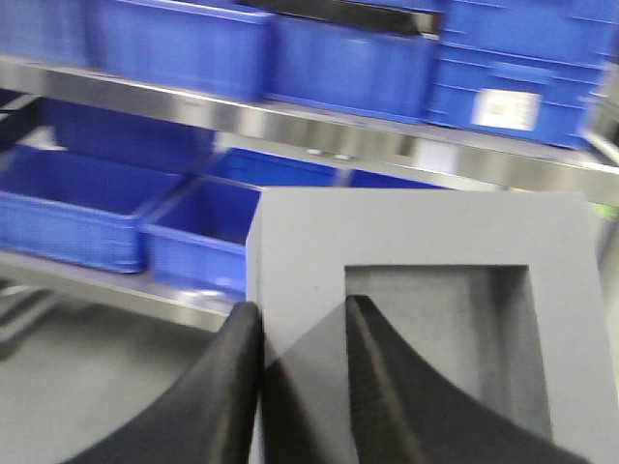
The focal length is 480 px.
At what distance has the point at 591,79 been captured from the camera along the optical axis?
2.880ft

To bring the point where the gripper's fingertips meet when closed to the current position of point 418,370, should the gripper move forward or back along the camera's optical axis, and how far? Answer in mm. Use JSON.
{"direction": "back", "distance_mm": 36}

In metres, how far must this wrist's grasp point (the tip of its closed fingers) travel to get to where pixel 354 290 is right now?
0.018

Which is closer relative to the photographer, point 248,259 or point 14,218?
point 248,259

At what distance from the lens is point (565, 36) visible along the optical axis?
835 millimetres

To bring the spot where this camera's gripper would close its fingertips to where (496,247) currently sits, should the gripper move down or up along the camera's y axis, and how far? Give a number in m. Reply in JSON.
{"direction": "up", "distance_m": 0.021}

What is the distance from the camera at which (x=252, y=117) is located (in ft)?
2.865

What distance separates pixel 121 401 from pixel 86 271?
1.393 ft

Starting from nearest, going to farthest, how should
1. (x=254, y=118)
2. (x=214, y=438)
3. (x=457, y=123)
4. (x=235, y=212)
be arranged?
(x=214, y=438), (x=254, y=118), (x=457, y=123), (x=235, y=212)

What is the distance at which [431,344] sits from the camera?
129 mm

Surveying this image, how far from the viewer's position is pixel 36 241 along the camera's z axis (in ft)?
3.900

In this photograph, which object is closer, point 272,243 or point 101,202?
point 272,243

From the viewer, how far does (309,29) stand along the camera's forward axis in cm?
92.2

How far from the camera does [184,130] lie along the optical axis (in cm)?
134.9

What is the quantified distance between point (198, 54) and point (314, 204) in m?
0.860

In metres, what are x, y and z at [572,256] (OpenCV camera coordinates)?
(0.071, 0.012, 0.127)

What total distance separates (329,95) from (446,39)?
241 millimetres

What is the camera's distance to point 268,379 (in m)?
0.110

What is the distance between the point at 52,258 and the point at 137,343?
49.4 centimetres

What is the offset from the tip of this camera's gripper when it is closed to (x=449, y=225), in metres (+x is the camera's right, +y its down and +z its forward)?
(0.039, -0.026, 0.005)

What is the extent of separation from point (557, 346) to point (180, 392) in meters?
0.095

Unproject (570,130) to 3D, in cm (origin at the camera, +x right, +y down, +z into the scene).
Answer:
(52.1, -15.8, 93.4)

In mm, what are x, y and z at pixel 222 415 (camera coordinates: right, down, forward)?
(-12, 30, 72)

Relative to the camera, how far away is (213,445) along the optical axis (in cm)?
6.3

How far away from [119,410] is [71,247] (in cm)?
48.8

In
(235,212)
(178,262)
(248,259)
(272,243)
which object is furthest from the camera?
(235,212)

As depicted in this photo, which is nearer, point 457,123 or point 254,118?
point 254,118
